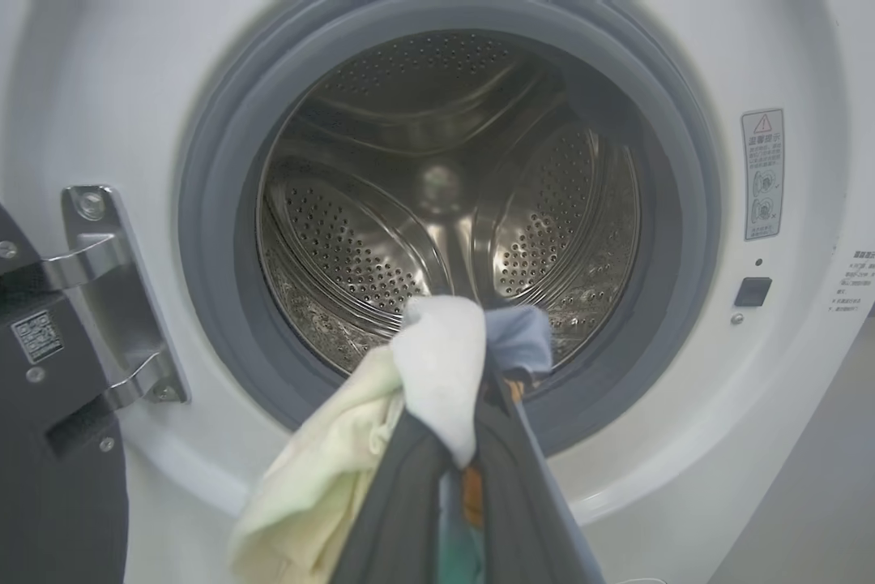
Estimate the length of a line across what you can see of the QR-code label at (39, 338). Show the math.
Real size ~ 1.8 cm
Edge pixels: (29, 317), (48, 356)
Apparent size = sqrt((48 - 29)**2 + (356 - 317)**2) = 43 px
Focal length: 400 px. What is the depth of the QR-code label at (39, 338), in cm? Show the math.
Depth = focal length * real size / apparent size = 400 * 1.8 / 43 = 16.7 cm
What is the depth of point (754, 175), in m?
0.23
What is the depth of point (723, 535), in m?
0.38
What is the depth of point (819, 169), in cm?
22.7
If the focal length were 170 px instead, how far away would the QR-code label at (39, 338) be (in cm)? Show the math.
Depth = focal length * real size / apparent size = 170 * 1.8 / 43 = 7.1 cm
